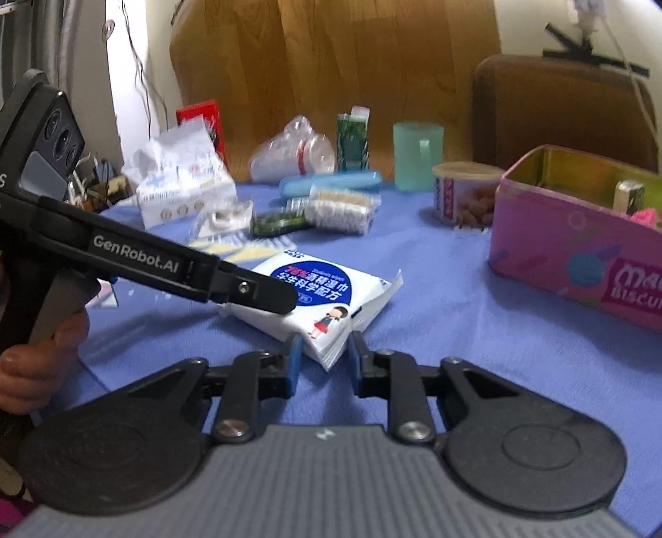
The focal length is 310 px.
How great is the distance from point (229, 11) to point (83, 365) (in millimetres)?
749

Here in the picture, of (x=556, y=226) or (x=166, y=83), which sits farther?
(x=166, y=83)

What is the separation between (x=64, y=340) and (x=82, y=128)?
1100 mm

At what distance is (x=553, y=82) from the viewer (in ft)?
1.084

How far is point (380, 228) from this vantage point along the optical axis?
0.318 metres

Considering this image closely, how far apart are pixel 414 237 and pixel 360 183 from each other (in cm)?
16.1

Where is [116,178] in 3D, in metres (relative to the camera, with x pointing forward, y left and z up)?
(0.710, 0.615, 0.261)

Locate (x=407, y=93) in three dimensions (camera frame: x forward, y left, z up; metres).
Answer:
(0.483, -0.139, 0.315)

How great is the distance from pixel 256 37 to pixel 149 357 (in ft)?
2.192

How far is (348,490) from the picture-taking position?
41 mm

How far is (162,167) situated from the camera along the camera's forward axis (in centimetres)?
41.9

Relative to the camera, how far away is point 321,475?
4.5cm

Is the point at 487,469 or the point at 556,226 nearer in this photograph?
the point at 487,469

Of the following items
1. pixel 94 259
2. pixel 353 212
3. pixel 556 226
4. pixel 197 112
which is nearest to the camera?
pixel 94 259

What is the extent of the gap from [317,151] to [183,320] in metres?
0.405

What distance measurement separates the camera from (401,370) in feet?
0.281

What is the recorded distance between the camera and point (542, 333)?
0.153 metres

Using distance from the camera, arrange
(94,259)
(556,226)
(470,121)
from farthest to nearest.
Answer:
(470,121) > (556,226) > (94,259)

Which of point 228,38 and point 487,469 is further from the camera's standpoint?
point 228,38

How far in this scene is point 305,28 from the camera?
48.4 cm

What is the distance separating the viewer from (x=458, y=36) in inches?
15.16

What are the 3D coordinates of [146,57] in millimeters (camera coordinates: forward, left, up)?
(659, 560, 650)

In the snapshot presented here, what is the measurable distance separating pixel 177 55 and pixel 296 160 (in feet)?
1.698
